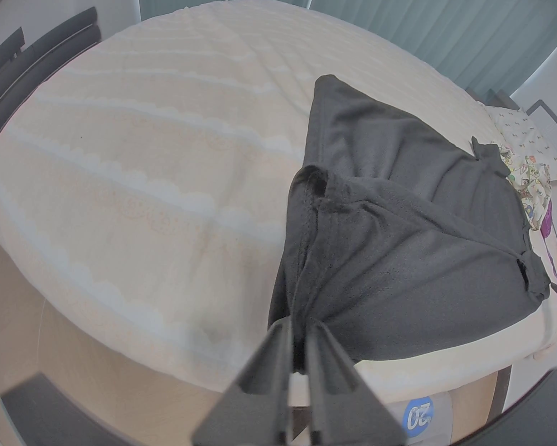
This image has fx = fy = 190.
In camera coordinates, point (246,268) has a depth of 10.9cm.
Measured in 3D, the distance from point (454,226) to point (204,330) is 23.3cm.
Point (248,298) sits 10.1cm from the camera.
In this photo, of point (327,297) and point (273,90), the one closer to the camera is point (327,297).
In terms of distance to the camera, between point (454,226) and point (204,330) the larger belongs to point (454,226).
